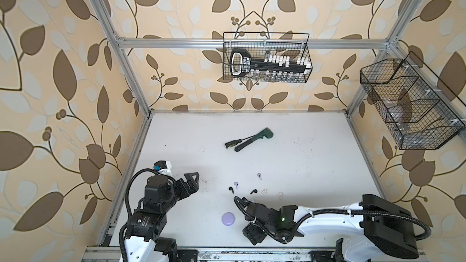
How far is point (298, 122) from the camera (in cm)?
121.4
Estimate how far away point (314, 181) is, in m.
0.958
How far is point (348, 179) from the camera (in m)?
0.956
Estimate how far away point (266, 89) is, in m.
1.145
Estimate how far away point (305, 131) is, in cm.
112.6
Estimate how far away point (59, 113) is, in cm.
65.9
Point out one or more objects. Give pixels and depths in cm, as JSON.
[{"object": "purple round charging case", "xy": [228, 218], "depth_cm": 84.0}, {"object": "green pipe wrench", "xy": [267, 133], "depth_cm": 110.9}, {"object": "black yellow screwdriver", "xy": [227, 145], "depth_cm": 105.1}]
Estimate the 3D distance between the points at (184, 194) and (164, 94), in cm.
67.5
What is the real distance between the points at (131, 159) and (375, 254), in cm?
105.3
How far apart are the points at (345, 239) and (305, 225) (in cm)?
20.5
